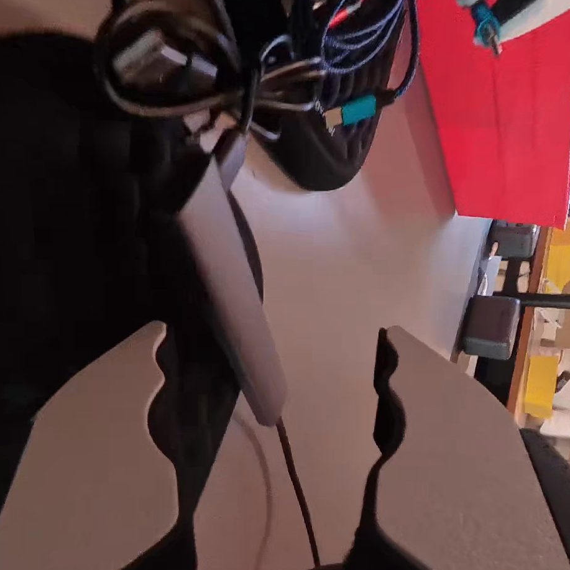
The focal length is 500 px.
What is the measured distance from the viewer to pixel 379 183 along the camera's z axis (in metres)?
0.351

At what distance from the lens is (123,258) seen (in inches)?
5.31

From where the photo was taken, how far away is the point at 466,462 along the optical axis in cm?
8.1

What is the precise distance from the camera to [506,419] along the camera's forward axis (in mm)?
92

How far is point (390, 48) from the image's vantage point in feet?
0.935

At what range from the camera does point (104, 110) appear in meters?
0.131

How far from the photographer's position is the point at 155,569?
0.208 ft

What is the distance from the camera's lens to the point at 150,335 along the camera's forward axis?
0.382ft
